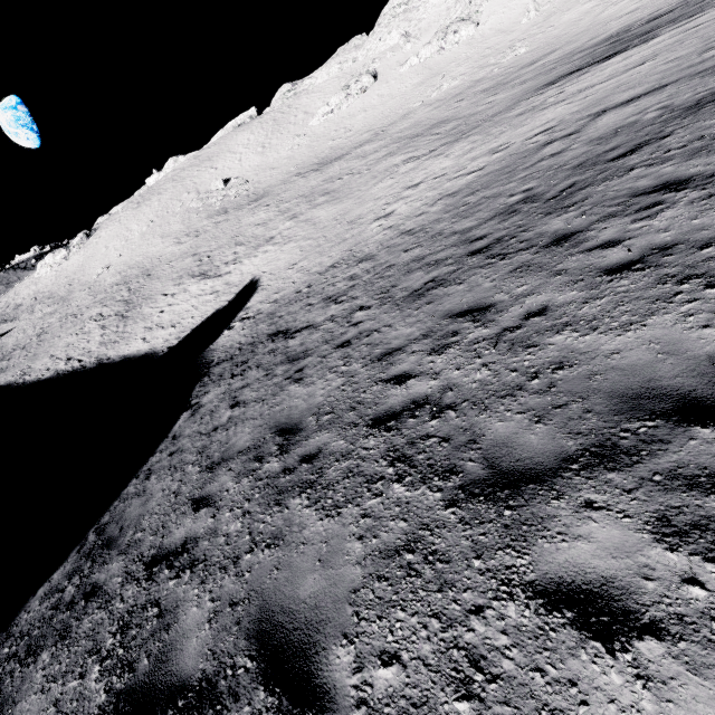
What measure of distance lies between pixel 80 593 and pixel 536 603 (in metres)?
7.12

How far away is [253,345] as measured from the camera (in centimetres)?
1577

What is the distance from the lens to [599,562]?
249 cm

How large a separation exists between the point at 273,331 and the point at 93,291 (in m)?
48.2

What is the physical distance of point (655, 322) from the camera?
4.05m

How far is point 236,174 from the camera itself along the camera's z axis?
58.0 metres

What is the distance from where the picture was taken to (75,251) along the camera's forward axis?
6831 centimetres

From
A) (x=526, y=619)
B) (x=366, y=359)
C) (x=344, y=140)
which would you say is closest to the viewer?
(x=526, y=619)

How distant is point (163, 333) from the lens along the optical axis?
27.9 meters

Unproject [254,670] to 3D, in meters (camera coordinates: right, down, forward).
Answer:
(-0.91, 2.75, 3.14)

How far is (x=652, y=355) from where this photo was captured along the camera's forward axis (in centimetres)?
372

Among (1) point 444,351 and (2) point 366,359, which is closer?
(1) point 444,351

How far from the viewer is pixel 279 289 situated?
73.9ft

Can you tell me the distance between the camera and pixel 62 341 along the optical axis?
1405 inches

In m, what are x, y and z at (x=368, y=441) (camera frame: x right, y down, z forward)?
(0.15, 1.22, 5.17)

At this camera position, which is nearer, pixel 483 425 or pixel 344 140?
pixel 483 425

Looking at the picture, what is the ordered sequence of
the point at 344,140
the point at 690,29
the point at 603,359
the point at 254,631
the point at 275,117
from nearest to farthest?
1. the point at 254,631
2. the point at 603,359
3. the point at 690,29
4. the point at 344,140
5. the point at 275,117

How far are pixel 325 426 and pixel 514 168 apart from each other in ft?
42.4

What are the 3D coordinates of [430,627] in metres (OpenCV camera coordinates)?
(0.55, 2.04, 2.70)

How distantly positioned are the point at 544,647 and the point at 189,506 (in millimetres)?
6036

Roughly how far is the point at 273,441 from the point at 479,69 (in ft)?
176

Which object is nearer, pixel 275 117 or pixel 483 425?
pixel 483 425

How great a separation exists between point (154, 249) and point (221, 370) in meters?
46.3
